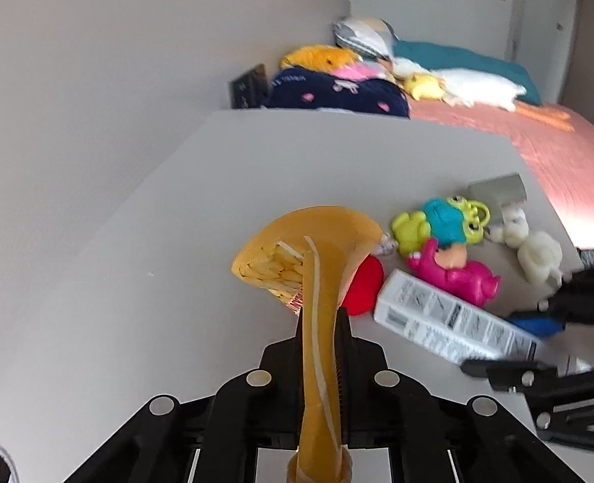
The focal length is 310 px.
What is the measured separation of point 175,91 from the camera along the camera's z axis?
37.3 cm

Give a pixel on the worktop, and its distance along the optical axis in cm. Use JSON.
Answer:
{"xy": [132, 271], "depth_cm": 24.3}

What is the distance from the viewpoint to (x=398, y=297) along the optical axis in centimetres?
17.8

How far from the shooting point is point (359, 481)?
12.5 centimetres

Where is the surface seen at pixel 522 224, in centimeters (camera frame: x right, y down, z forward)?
(19.6, -1.6, 22.1)

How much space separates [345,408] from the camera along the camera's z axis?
7.1cm

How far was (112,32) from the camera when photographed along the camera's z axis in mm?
229

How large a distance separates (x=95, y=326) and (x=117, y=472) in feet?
0.643

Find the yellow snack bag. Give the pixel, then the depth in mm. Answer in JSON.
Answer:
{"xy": [318, 249], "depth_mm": 98}

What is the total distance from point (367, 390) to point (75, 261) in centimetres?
30.2

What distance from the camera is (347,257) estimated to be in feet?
0.317

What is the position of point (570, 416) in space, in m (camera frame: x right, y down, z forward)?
(0.117, 0.077, 0.080)

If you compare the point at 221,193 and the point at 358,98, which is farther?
the point at 358,98

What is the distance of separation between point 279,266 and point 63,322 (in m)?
0.221

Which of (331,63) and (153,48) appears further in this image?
(331,63)

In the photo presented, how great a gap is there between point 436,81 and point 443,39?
5.045ft

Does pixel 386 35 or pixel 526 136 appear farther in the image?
pixel 386 35

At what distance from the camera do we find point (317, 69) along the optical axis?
27.22 inches

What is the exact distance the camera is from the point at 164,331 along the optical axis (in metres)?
0.201
